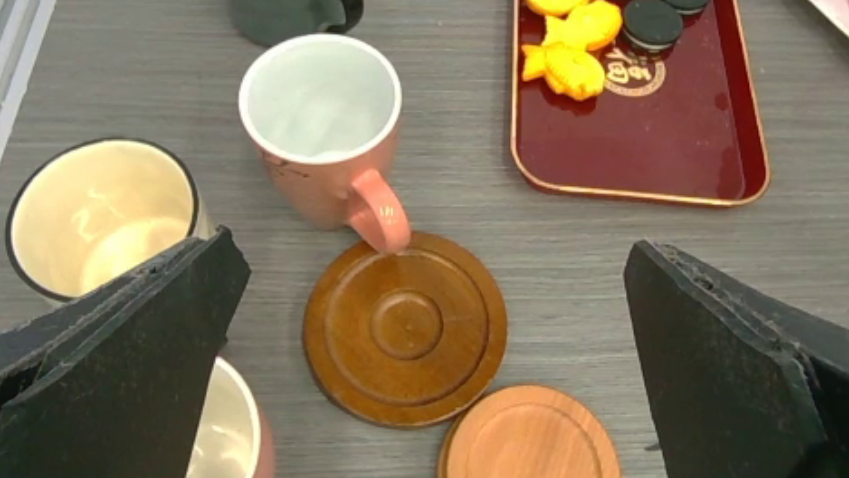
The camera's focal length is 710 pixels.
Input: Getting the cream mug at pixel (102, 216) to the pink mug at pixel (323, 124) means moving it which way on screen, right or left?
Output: right
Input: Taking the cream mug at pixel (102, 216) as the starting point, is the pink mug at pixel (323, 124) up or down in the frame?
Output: up
